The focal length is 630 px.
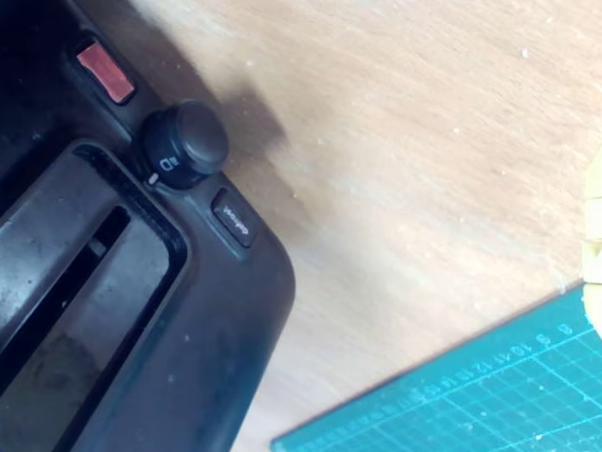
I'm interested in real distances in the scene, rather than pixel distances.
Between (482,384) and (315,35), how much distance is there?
0.24 meters

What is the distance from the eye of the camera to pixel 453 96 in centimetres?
29.2

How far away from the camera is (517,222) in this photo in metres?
0.32

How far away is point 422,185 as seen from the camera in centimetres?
32.8

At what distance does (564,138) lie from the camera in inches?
11.38

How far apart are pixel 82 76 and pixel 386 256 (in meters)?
0.19

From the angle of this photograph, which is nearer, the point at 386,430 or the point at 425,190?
the point at 425,190

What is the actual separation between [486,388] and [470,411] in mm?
29

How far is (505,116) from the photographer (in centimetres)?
29.1

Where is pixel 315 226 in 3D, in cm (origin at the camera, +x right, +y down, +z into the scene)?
(0.9, 0.0, 37.0)

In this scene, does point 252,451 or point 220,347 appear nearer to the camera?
point 220,347

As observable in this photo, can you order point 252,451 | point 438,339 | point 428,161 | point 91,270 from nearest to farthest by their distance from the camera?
point 91,270 → point 428,161 → point 438,339 → point 252,451

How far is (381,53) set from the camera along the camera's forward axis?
290 mm

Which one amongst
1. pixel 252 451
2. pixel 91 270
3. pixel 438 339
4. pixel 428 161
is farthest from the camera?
pixel 252 451

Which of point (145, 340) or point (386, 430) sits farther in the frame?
point (386, 430)

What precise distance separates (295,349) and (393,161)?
0.18m

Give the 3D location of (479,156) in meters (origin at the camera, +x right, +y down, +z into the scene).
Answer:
(0.082, -0.032, 0.307)

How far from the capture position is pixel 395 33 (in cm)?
28.3

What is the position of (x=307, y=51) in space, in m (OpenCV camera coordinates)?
(0.003, -0.081, 0.301)

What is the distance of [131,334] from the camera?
24.4 cm

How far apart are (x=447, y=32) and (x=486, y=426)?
0.890 ft

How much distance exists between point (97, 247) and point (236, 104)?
0.12 meters

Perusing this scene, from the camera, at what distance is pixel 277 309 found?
0.33 metres
